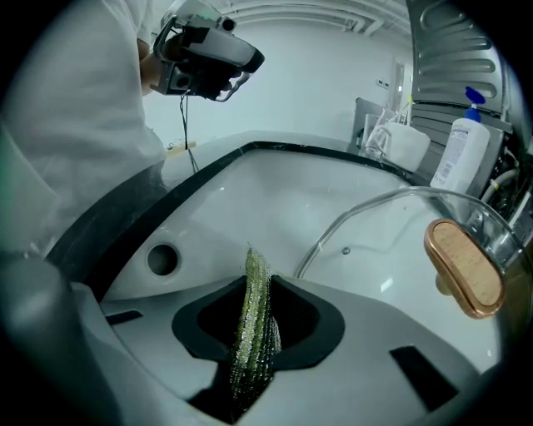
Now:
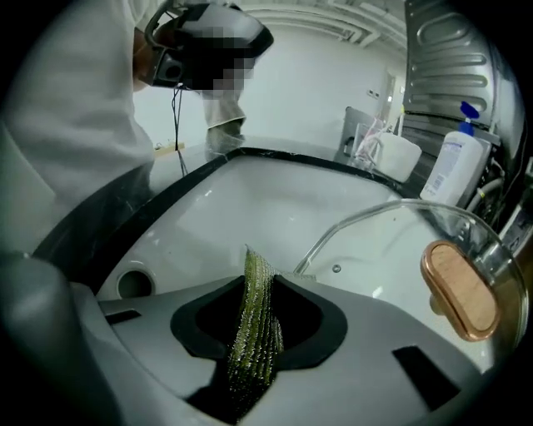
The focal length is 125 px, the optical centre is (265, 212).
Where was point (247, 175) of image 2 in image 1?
[261, 168]
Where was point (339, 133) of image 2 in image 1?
[350, 125]
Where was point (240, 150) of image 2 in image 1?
[253, 143]
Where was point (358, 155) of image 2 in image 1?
[368, 145]
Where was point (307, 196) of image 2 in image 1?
[319, 186]
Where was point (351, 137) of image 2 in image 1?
[362, 129]
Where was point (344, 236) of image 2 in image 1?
[355, 224]
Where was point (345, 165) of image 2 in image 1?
[355, 156]
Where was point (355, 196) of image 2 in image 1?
[365, 186]
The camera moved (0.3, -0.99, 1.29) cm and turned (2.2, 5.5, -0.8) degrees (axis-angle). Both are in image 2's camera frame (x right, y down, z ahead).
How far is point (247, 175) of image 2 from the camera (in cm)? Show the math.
In image 1: (261, 168)
Lens distortion: small
With the camera's turn undone = (261, 168) rotated by (-2.2, -5.5, 0.8) degrees = (250, 173)
Parallax in x = 250 - 247 = 3 px, too small to triangulate
Estimated depth: about 20.3 cm
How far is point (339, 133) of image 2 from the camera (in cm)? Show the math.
In image 1: (350, 125)
Lens distortion: too large to triangulate
Estimated depth: about 153.1 cm
